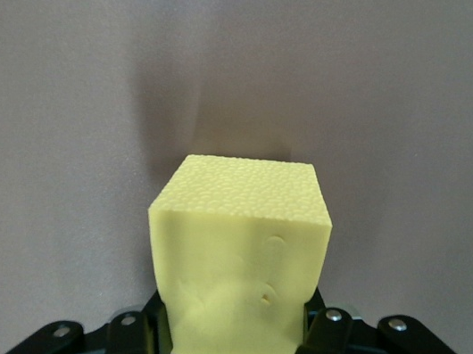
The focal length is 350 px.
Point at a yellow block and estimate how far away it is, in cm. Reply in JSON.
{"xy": [241, 226], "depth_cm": 11.2}
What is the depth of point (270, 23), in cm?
15.1
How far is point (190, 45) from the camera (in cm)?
15.1
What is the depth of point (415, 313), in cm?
22.4
